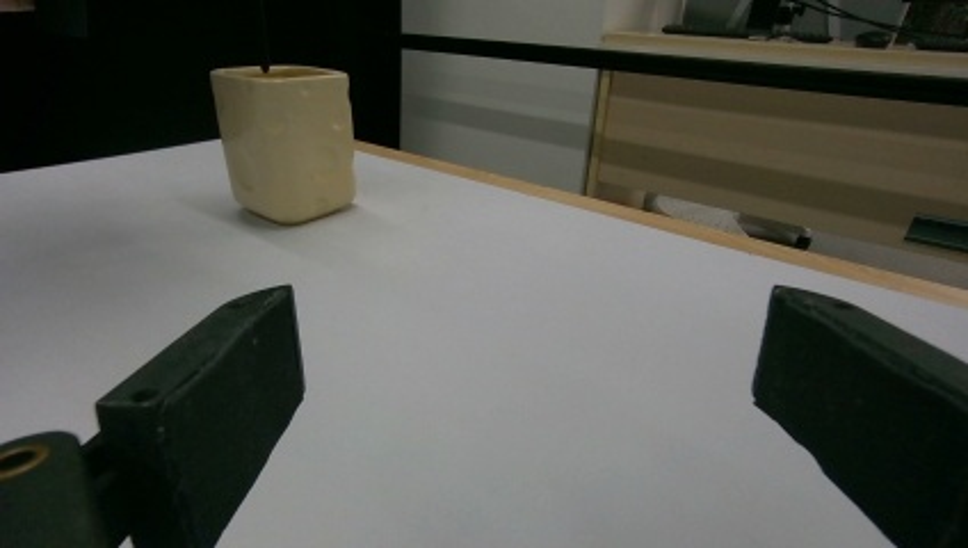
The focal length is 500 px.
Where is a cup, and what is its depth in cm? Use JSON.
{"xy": [284, 110], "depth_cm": 34.8}
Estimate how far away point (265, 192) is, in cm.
37.8
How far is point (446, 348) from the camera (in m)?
0.259
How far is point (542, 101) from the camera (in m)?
1.525
